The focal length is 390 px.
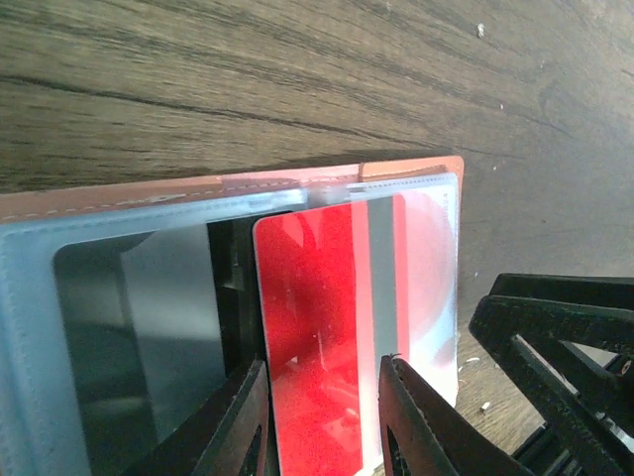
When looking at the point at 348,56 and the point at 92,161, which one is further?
the point at 348,56

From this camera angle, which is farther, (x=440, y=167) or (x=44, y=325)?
(x=440, y=167)

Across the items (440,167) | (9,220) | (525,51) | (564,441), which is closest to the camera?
(9,220)

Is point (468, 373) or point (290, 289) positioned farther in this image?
point (468, 373)

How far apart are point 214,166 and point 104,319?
0.041 m

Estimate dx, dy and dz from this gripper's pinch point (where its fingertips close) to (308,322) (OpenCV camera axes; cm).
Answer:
(-0.4, -1.3, 0.9)

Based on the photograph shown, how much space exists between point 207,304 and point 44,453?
4.0 centimetres

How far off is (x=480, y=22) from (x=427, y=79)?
45 mm

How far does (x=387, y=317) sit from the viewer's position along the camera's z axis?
0.126 meters

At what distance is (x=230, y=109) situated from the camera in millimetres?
92

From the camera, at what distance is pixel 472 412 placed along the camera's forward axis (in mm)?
197

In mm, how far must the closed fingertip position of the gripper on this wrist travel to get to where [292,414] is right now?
17

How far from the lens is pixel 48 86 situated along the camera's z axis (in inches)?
2.73

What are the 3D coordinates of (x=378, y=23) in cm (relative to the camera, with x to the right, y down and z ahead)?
(1.8, -6.8, 12.0)

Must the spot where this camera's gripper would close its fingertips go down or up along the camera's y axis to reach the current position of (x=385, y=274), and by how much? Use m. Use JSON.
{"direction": "up", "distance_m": 0.024}

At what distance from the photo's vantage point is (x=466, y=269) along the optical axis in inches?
6.81

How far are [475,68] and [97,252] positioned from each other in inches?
6.02

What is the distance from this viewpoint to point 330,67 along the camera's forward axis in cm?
11.0

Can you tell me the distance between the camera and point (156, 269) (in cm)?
8.0

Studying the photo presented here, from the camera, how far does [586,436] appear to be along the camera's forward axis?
0.374 feet

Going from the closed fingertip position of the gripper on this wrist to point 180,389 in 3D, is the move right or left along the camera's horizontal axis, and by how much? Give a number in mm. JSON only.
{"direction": "left", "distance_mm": 32}

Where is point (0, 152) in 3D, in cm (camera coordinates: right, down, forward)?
(-5.5, -1.5, 6.6)

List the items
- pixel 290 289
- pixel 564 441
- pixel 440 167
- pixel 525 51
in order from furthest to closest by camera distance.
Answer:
pixel 525 51, pixel 440 167, pixel 564 441, pixel 290 289

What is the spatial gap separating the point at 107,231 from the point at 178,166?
2.1 centimetres

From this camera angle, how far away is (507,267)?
20.0 centimetres

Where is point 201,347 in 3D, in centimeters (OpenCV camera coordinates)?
(-2.7, 2.4, 8.7)

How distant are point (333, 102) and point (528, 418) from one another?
0.246 metres
